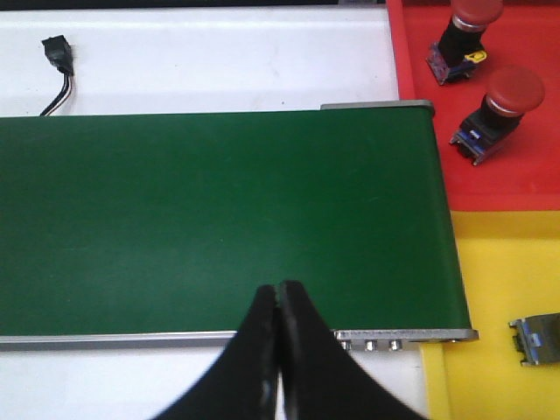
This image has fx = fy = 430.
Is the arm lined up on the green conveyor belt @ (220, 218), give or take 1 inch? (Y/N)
N
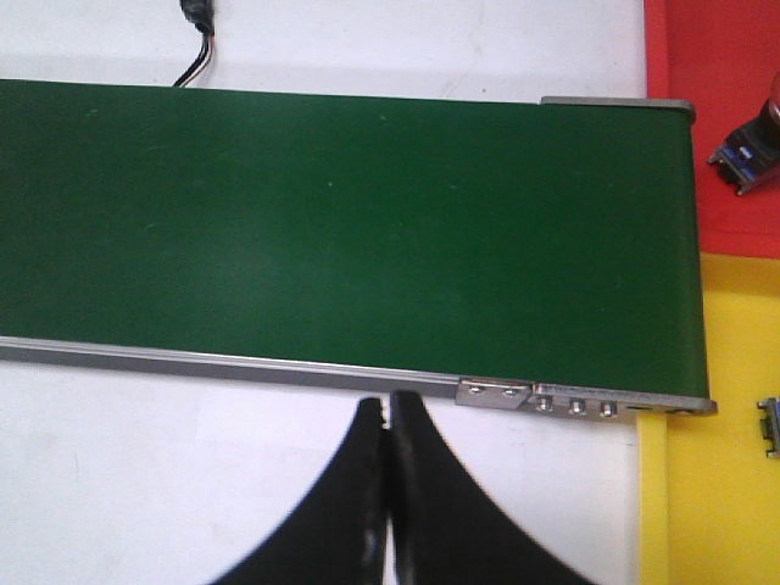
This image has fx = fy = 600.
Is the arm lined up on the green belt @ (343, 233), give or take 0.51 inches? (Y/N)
N
